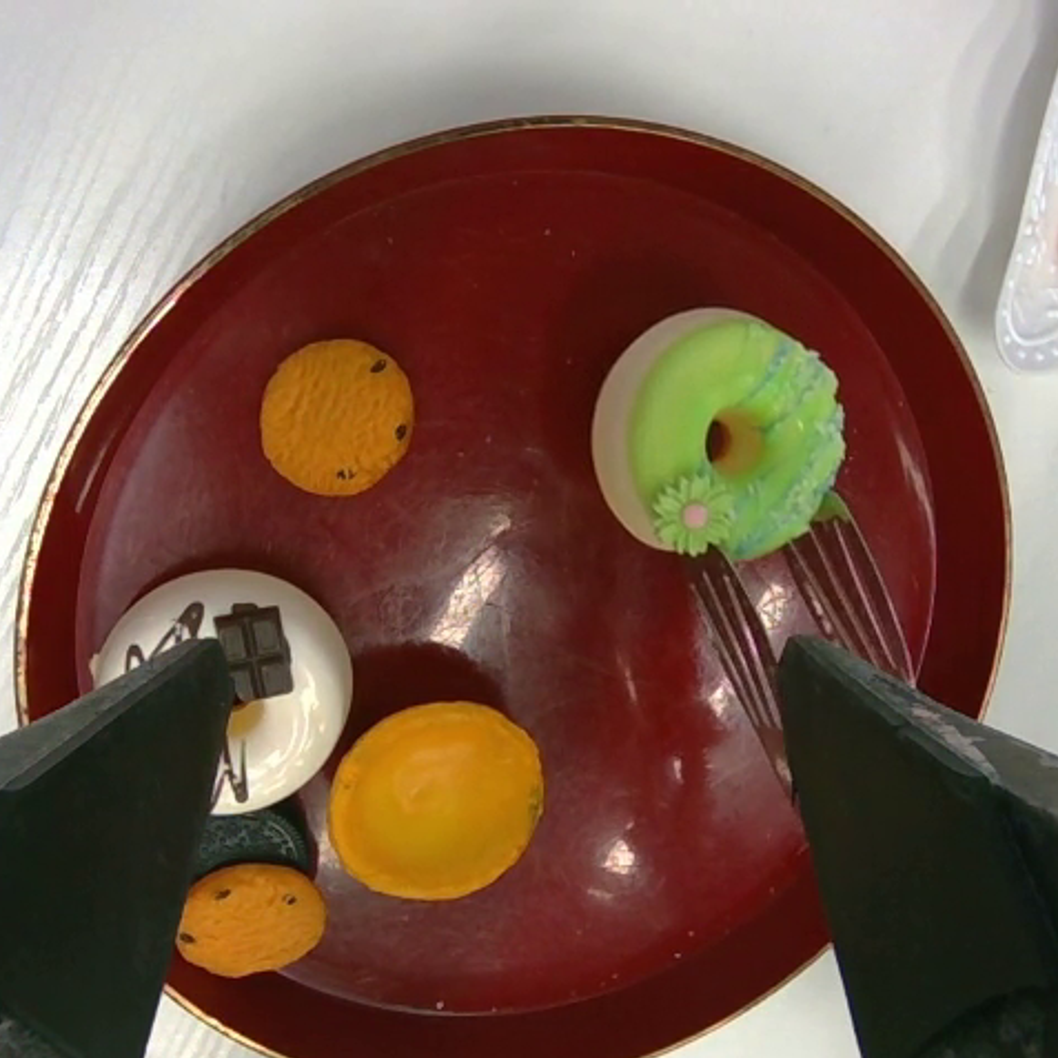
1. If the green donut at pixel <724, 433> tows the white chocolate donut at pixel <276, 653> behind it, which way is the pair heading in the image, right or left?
right
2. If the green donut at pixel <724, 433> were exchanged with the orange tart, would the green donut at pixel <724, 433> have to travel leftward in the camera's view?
yes
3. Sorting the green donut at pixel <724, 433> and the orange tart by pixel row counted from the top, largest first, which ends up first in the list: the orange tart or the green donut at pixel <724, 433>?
the orange tart
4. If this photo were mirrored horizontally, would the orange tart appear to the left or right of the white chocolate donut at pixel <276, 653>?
left
